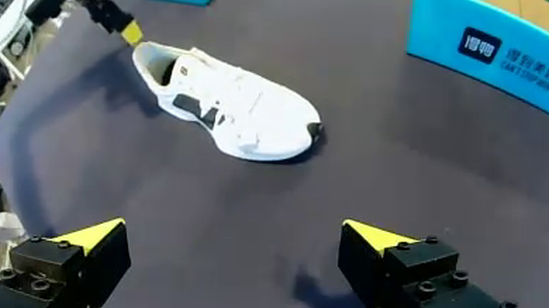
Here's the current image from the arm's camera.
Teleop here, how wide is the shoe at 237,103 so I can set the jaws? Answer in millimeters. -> 98 millimeters wide.
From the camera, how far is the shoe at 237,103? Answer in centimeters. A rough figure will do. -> Roughly 38 centimeters from the viewpoint.
